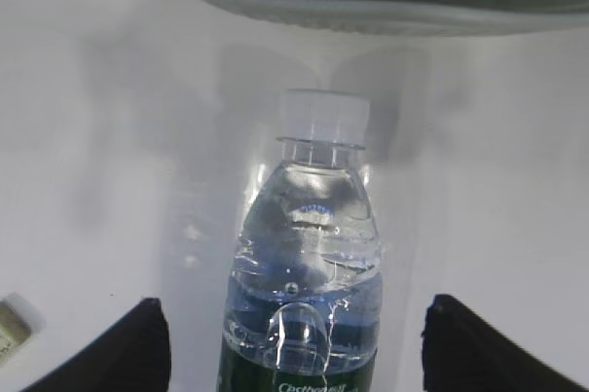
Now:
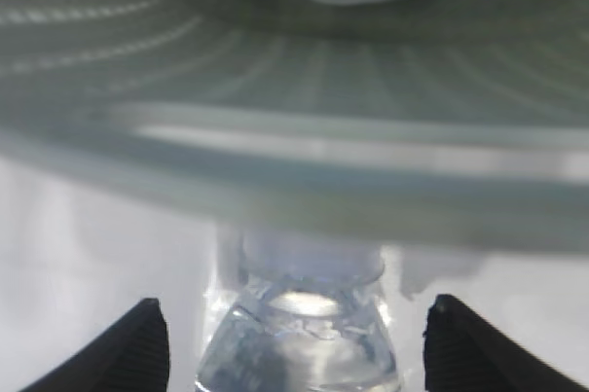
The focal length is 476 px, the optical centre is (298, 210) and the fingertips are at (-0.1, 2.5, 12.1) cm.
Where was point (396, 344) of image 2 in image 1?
[373, 208]
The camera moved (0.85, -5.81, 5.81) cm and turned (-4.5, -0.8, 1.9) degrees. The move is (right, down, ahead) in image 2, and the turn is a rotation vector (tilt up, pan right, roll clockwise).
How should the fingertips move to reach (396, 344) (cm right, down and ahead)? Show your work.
Same point in image 1: (373, 208)
Lens distortion: small
With the camera's turn undone = (373, 208) rotated by (4.5, 0.8, -1.9) degrees = (379, 168)
Disparity in y = 168 - 344 = -176 px
Pixels from centre = 168 - 210 = -42 px
Depth = (focal length * move down - pixels from centre * move ahead) / disparity = (476 * (-5.81) - (-42) * 5.81) / (-176) = (-2765.56 - (-244.02)) / (-176) = -2521.54 / (-176) = 14.3 cm
Right of the camera = (x - centre x) * depth / focal length = (396 - 298) * 14.3 / 476 = 2.9 cm
Down from the camera = (y - centre y) * depth / focal length = (344 - 210) * 14.3 / 476 = 4.0 cm
Offset = (right, down, depth) - fingertips = (2.9, 4.0, 14.3) - (-0.1, 2.5, 12.1) = (3.0, 1.5, 2.2) cm
Between the fingers? no
